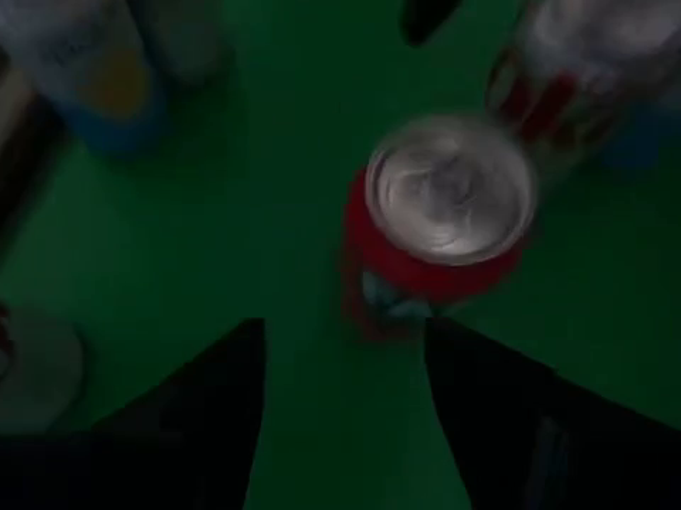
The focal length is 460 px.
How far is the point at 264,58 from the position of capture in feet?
1.07

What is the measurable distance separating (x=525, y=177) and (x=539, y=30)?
2.98 inches

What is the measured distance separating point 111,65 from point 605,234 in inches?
11.52

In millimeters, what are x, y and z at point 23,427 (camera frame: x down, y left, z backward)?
(81, 149, -200)

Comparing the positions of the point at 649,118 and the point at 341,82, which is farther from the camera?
the point at 341,82

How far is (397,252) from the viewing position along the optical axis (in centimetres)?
15.1

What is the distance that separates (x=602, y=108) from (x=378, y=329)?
135 millimetres

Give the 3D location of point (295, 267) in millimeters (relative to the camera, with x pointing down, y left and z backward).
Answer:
(7, 27, -270)

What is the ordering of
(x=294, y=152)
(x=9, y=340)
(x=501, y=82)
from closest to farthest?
1. (x=9, y=340)
2. (x=501, y=82)
3. (x=294, y=152)

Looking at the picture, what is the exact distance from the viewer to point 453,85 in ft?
1.06

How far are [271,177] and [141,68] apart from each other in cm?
9.7

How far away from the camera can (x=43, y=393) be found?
205 millimetres

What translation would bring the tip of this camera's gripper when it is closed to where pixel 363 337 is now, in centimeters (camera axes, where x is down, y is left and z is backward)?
(2.6, -1.2, -14.7)

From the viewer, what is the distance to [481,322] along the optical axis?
0.26 m

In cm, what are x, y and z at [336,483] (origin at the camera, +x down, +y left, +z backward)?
(11.5, 0.2, -23.0)

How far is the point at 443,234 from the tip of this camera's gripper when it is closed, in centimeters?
5.6

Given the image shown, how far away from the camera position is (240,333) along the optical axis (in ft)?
0.30

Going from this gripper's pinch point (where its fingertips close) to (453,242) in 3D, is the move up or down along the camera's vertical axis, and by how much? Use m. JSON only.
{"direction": "up", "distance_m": 0.024}

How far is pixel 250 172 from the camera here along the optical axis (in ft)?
0.96

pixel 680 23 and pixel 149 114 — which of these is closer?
pixel 680 23

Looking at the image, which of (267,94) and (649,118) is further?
(267,94)

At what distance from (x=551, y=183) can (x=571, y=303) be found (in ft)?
0.23

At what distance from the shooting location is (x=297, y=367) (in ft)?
0.82

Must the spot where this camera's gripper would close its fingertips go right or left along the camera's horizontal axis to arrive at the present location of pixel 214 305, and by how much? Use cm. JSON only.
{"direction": "left", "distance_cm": 7.3}

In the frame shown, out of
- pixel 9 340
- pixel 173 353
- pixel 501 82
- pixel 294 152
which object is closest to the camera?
pixel 9 340

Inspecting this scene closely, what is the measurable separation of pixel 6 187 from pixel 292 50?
8.38 inches

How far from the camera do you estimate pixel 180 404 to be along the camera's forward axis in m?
0.06
